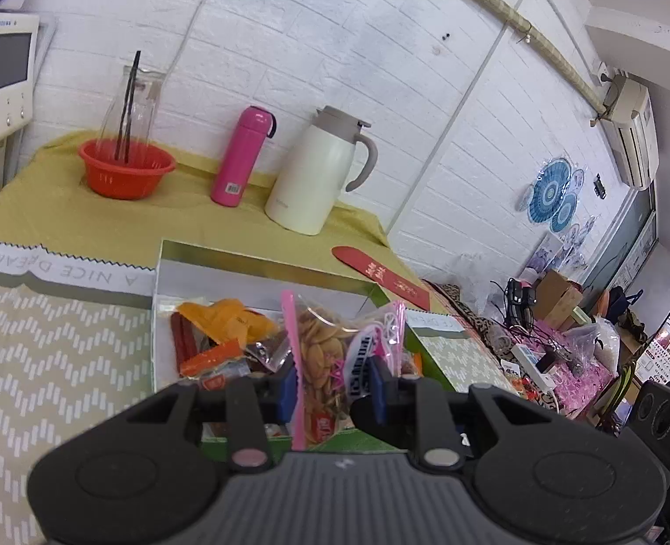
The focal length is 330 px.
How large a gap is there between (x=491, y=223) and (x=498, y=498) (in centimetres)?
119.3

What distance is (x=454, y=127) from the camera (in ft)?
2.581

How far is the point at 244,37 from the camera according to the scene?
1.620 feet

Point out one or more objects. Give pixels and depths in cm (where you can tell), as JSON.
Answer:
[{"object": "white thermos jug", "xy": [319, 171], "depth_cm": 61.5}, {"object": "red bowl", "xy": [126, 172], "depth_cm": 39.6}, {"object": "pink bottle", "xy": [243, 155], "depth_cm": 57.2}, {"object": "open green box", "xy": [159, 298]}, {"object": "red envelope", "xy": [381, 272], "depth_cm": 68.1}]

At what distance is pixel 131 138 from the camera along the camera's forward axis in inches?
16.75

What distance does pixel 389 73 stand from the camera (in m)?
0.647

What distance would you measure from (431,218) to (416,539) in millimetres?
980

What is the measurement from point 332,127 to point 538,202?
0.999 m

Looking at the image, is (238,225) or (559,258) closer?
(238,225)

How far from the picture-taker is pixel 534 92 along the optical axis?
80.6 centimetres

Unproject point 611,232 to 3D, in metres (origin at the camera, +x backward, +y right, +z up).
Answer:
(-1.659, 1.921, 0.304)

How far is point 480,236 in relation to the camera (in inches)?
43.41

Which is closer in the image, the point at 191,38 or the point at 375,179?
the point at 191,38

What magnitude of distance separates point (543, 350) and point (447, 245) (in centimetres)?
55.1

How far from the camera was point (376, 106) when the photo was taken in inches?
27.08

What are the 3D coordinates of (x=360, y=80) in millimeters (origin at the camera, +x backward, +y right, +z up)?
(-636, 52, 427)

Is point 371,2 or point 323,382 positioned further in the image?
point 371,2

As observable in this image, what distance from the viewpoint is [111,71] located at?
419 millimetres
